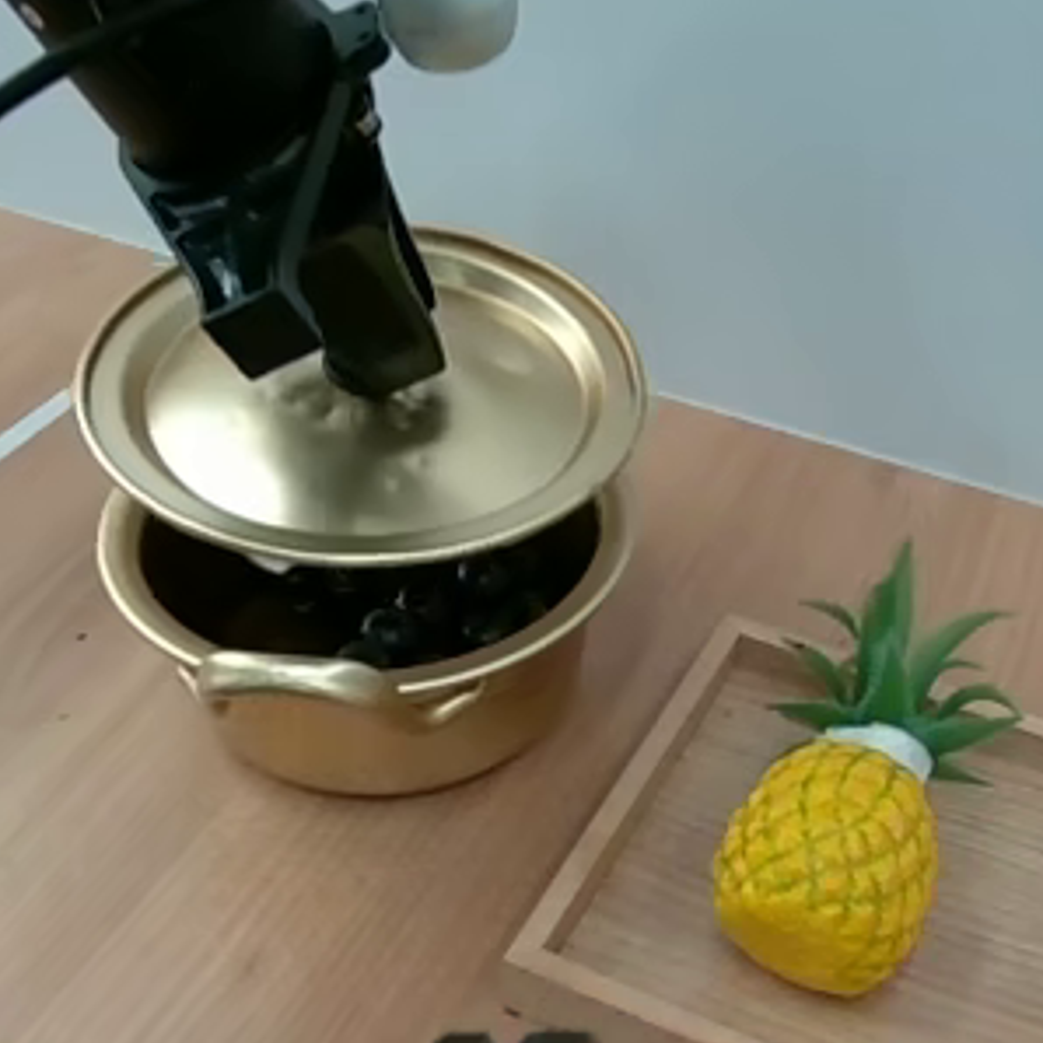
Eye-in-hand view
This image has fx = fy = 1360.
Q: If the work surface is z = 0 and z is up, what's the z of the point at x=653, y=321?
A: approx. 1.4 inches
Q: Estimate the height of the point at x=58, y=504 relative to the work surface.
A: approx. 0.0 inches
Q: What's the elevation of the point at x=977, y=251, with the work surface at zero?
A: approx. 3.9 inches
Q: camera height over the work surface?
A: approx. 13.3 inches
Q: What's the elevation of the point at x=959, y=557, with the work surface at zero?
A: approx. 0.0 inches
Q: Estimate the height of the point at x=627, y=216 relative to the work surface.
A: approx. 3.1 inches
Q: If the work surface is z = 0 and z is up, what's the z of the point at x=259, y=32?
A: approx. 8.8 inches
